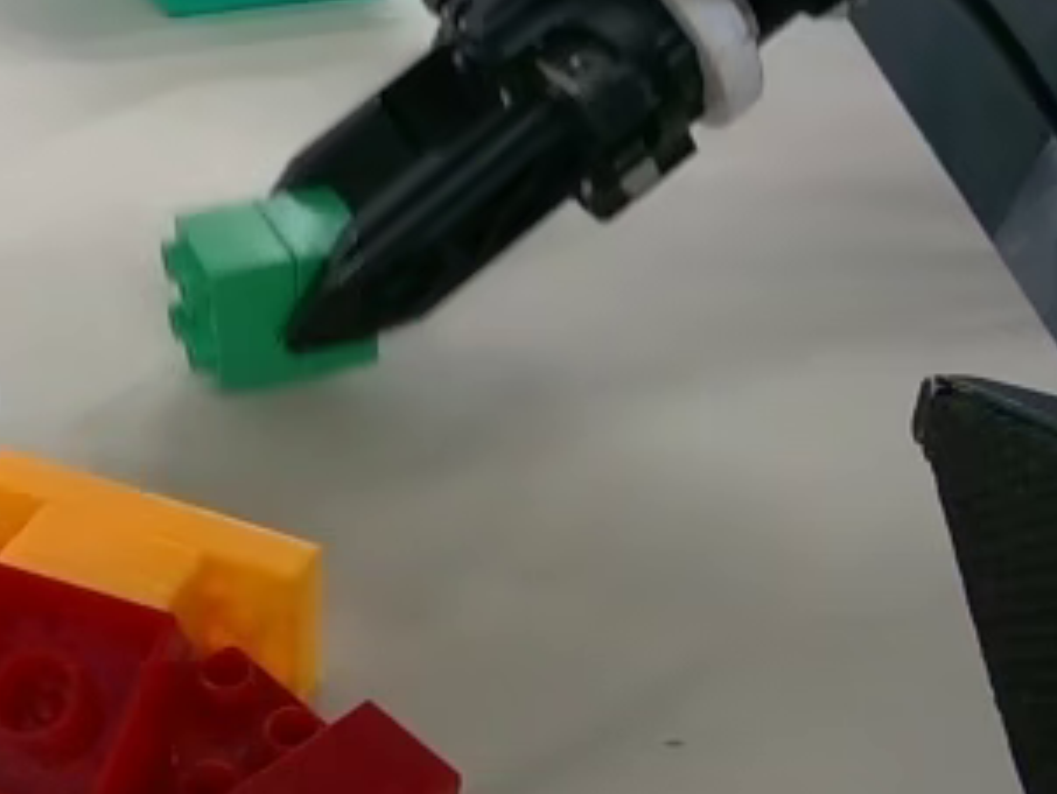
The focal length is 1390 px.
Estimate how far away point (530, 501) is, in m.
0.267
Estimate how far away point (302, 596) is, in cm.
21.9
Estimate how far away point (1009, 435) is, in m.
0.090
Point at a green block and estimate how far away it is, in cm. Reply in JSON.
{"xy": [264, 281], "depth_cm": 28.7}
